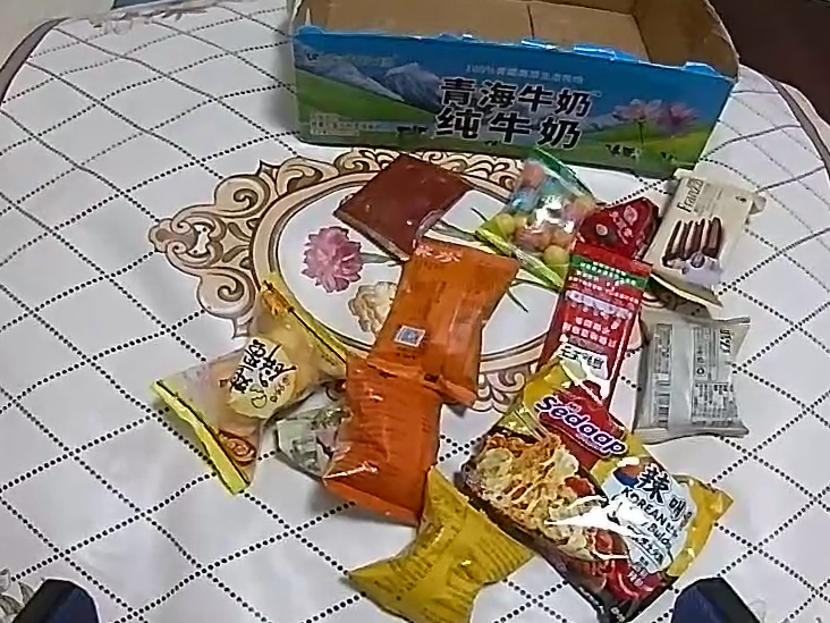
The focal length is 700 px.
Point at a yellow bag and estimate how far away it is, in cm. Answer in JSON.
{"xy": [445, 561], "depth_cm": 32.1}
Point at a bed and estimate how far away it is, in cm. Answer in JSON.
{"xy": [17, 246], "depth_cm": 40.5}
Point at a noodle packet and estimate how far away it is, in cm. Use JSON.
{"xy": [595, 496], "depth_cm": 33.9}
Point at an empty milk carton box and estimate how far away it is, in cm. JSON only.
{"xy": [510, 48], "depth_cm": 36.9}
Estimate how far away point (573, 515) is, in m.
0.34
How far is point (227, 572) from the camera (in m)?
0.34
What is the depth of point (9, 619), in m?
0.33
